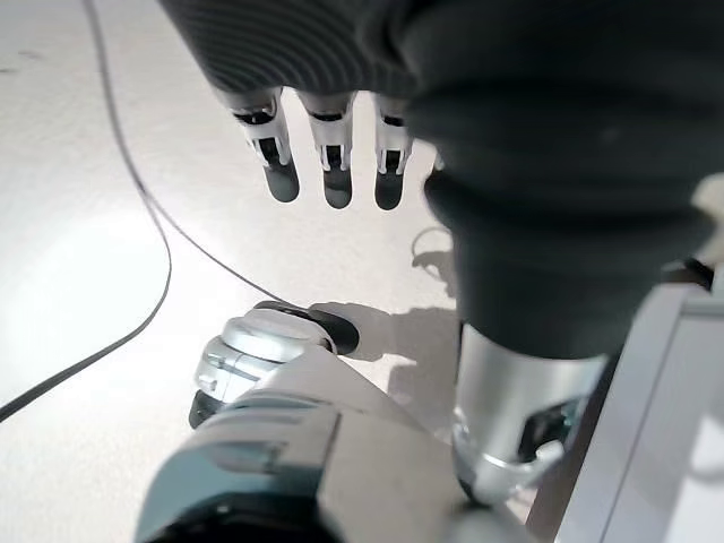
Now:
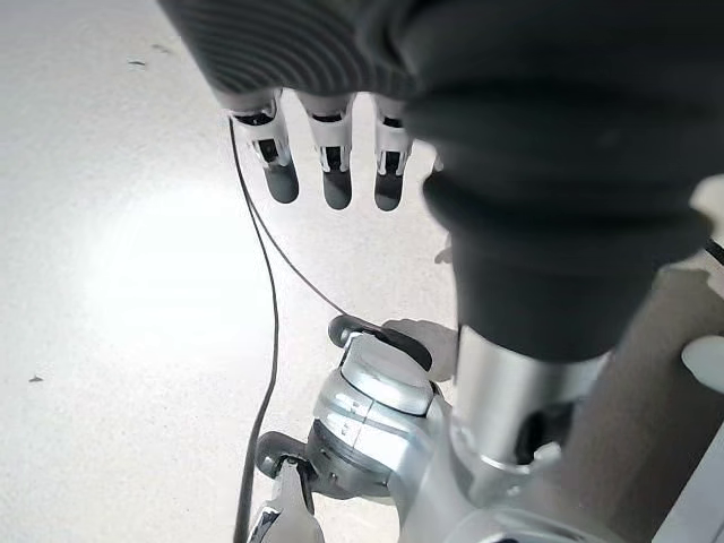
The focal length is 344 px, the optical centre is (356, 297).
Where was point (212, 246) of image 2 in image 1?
[107, 250]
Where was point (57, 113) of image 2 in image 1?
out of view
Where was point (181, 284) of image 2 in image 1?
[77, 294]
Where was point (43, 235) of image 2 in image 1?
out of view
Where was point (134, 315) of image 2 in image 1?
[25, 333]
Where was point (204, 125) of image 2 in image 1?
[84, 127]
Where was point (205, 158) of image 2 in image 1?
[89, 161]
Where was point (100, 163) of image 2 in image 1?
out of view
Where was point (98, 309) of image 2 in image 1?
out of view
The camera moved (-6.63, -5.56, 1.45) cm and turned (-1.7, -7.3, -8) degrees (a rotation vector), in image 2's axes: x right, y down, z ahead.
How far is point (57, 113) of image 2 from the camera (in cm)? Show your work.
Match in image 1: out of view, so can't triangulate
Estimated depth ≈ 60.2 cm
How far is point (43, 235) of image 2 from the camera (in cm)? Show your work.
Match in image 1: out of view, so can't triangulate
Estimated depth ≈ 58.3 cm
